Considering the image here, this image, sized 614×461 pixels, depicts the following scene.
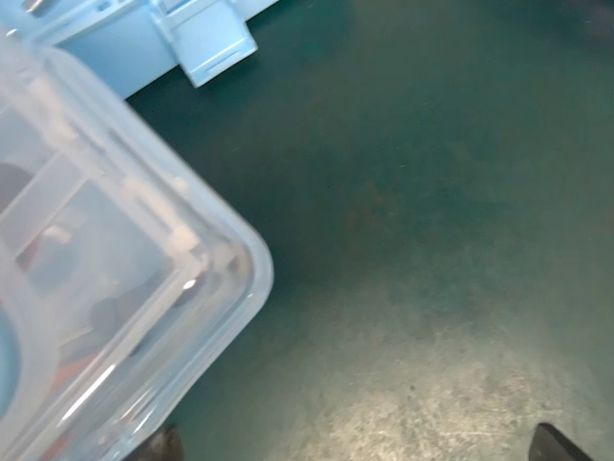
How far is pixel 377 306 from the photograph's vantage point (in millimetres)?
230

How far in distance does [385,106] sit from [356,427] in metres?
0.205

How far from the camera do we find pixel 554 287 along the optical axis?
0.221 m

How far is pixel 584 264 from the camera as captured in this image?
0.221m

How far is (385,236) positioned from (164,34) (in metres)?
0.172

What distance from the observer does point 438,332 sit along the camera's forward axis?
224 mm

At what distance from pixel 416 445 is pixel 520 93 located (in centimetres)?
24.0

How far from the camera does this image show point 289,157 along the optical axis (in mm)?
251

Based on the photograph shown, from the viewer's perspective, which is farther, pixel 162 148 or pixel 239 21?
pixel 239 21

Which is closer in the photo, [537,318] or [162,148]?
[162,148]

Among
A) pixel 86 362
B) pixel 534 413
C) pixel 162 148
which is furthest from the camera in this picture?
pixel 534 413

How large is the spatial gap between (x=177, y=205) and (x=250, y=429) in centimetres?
14.8

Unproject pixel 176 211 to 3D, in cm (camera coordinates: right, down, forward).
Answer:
(-5.1, -0.7, 15.3)

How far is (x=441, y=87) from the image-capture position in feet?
0.815

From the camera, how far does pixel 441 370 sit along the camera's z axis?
221 millimetres

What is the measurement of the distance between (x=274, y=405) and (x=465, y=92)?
240mm

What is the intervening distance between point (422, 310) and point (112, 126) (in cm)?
19.3

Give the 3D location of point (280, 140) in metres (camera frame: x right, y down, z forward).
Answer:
(-0.016, -0.058, 0.253)

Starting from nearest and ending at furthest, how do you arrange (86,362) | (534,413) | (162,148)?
(86,362) → (162,148) → (534,413)

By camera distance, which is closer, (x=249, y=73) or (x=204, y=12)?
(x=204, y=12)

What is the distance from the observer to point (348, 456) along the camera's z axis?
0.219m

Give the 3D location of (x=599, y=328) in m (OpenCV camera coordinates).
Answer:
(0.201, 0.063, 0.214)

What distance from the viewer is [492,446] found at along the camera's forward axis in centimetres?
21.0
